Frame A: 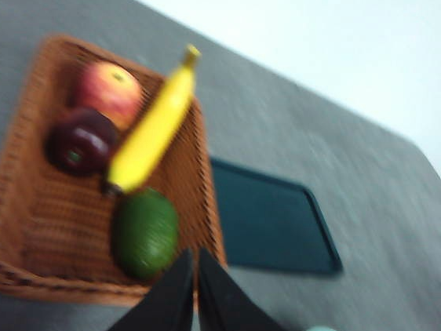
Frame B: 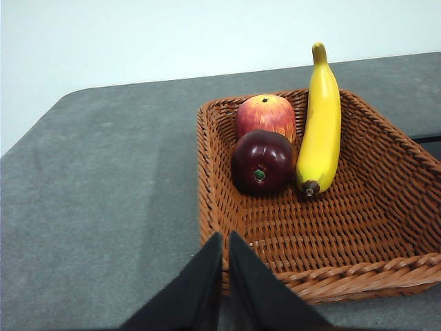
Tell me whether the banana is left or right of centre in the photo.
right
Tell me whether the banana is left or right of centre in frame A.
left
